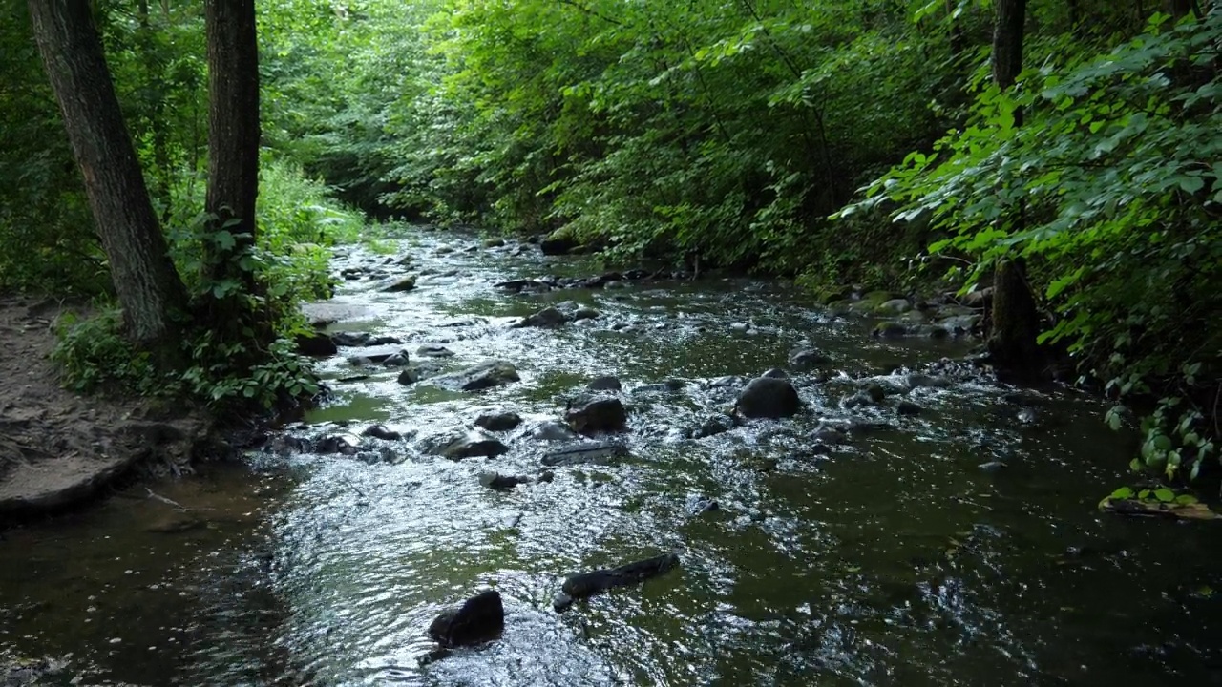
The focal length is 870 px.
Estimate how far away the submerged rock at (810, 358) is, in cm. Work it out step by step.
Endpoints: (789, 364), (828, 356)
Actual size ≈ 36.4 cm
Size in pixels = √((828 − 789)² + (364 − 356)²) = 40 px
Depth = focal length × actual size / size in pixels = 870 × 36.4 / 40 = 791.7 cm
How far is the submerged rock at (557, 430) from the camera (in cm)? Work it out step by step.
Endpoints: (532, 435), (576, 435)
Actual size ≈ 30.7 cm
Size in pixels = 576 − 532 = 44 px
Depth = focal length × actual size / size in pixels = 870 × 30.7 / 44 = 607.0 cm
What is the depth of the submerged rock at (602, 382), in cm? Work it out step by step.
Endpoints: (588, 384), (621, 385)
Actual size ≈ 28.3 cm
Size in pixels = √((621 − 588)² + (385 − 384)²) = 33 px
Depth = focal length × actual size / size in pixels = 870 × 28.3 / 33 = 746.1 cm
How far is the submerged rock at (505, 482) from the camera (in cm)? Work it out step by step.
Endpoints: (479, 477), (529, 481)
Actual size ≈ 30.3 cm
Size in pixels = √((529 − 479)² + (481 − 477)²) = 50 px
Depth = focal length × actual size / size in pixels = 870 × 30.3 / 50 = 527.2 cm
